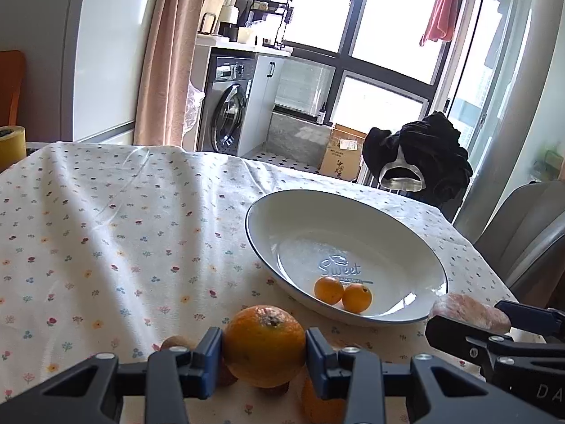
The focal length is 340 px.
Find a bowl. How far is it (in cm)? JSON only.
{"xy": [308, 234], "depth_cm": 36.4}
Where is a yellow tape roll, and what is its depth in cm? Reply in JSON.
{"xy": [0, 147], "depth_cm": 34.3}
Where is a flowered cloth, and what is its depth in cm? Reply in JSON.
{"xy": [90, 249], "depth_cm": 26.1}
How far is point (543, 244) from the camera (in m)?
0.723
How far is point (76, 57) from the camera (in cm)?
70.3
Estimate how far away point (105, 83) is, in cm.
87.1
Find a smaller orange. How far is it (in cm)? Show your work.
Position in the image: (358, 297)
Opposite edges: (343, 294), (371, 302)
Size in pixels = √((371 - 343)² + (302 - 294)²) = 29 px
True size ≈ 2.5 cm
Depth = focal length × true size / size in pixels = 340 × 2.5 / 29 = 29.3 cm
